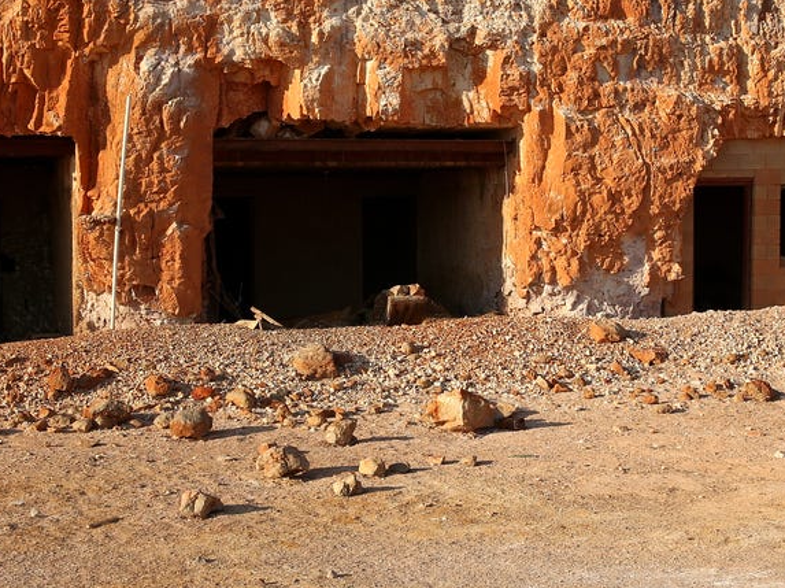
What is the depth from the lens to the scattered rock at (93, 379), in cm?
1040.6
